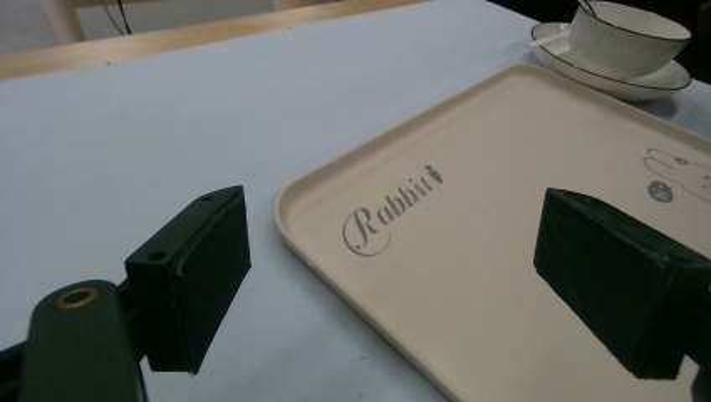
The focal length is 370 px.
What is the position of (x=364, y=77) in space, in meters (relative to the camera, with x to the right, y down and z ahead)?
(0.009, -0.125, 0.367)

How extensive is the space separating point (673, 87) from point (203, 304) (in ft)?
1.64

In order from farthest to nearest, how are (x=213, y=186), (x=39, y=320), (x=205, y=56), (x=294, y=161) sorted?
(x=205, y=56) → (x=294, y=161) → (x=213, y=186) → (x=39, y=320)

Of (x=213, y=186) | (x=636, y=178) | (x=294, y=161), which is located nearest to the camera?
(x=213, y=186)

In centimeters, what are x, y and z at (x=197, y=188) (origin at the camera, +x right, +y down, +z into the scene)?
(-10.2, -0.8, 23.3)

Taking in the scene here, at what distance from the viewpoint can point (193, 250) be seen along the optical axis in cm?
7.3

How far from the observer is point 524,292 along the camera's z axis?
0.21 metres

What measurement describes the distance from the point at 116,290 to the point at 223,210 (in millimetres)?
29

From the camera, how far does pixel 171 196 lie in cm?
22.5

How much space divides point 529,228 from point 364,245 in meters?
0.11

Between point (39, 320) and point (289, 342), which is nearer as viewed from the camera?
point (39, 320)

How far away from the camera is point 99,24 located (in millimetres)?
1381

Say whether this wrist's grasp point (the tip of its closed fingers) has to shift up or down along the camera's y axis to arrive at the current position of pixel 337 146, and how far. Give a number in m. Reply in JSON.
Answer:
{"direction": "up", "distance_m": 0.044}

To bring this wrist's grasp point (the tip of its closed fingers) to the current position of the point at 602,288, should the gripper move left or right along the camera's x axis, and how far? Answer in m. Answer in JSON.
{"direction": "right", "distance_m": 0.043}

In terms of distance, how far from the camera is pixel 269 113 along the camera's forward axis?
0.992 ft

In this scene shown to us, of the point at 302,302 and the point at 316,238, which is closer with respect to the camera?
the point at 302,302

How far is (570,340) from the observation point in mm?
188

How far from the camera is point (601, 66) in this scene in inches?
16.10

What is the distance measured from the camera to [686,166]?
32.8cm

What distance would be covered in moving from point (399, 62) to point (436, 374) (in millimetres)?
337

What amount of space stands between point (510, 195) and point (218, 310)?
0.23m

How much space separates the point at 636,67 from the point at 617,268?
439mm

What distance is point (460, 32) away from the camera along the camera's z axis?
50.4cm

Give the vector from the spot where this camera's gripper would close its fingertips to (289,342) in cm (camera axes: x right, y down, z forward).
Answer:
(-4.1, 6.4, 5.9)

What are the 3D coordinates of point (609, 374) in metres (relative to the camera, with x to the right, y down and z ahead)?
(0.125, 0.085, 0.178)

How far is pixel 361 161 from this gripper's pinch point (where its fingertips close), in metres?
0.16

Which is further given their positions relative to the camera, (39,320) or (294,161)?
(294,161)
